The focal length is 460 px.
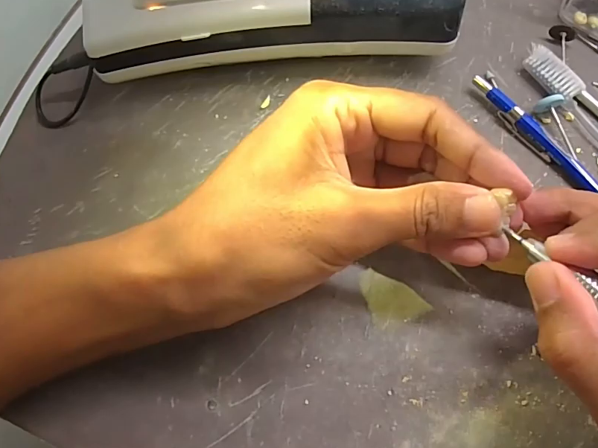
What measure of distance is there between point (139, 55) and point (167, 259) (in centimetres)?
13.5

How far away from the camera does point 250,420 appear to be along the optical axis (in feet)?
0.591

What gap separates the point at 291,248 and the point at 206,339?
79mm

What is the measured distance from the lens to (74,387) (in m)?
0.192

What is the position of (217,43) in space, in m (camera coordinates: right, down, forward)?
(-0.044, -0.091, 0.216)

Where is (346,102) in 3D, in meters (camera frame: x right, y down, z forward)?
(0.015, -0.043, 0.157)

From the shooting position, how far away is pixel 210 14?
0.667ft

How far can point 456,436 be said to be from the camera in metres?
0.169

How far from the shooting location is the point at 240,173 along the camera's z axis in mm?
150

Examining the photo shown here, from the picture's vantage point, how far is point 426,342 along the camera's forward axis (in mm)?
186

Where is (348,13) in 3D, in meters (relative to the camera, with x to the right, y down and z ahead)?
(0.018, -0.100, 0.200)

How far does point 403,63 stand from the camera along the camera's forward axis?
0.798ft

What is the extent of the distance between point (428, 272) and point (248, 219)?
95mm

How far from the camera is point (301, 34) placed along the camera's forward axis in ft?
0.688

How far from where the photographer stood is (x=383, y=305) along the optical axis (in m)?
0.194

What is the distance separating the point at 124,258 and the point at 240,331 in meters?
0.067
